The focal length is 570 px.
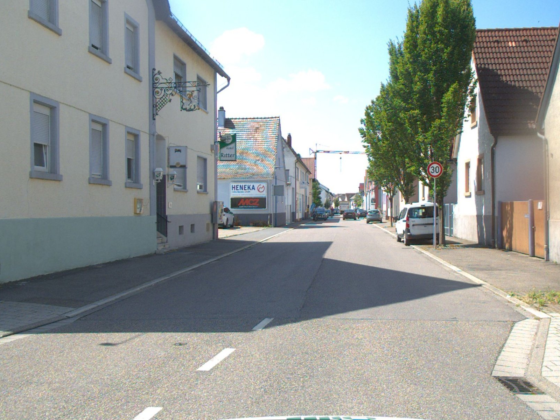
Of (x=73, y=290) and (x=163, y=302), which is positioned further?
(x=73, y=290)

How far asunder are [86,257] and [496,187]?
586 inches

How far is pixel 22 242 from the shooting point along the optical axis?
1226cm

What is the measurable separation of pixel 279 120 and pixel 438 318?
4455 centimetres

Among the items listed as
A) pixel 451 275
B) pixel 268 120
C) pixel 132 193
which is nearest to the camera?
pixel 451 275

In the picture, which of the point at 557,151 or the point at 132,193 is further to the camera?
the point at 132,193

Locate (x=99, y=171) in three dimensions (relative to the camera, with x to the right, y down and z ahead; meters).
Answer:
(-5.11, -1.03, 16.19)

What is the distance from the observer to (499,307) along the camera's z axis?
349 inches

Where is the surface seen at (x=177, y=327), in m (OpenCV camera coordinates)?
(-1.37, 1.51, 7.66)

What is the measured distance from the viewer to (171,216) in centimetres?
2152

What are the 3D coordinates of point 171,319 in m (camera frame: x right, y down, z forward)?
(-1.58, 1.52, 8.33)

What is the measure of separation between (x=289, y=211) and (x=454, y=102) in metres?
39.7

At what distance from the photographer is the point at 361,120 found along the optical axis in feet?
119

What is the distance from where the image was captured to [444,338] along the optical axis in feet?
22.7

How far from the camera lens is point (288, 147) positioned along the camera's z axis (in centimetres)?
6490

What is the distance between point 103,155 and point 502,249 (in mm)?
13779

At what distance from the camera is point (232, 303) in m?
9.55

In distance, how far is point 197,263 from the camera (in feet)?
55.5

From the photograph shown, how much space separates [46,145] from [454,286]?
384 inches

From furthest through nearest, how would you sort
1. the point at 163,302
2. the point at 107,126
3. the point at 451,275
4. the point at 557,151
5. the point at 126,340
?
the point at 107,126
the point at 557,151
the point at 451,275
the point at 163,302
the point at 126,340

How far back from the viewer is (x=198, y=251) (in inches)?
825

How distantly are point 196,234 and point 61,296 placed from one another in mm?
14485

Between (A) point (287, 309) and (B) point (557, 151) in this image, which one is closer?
(A) point (287, 309)
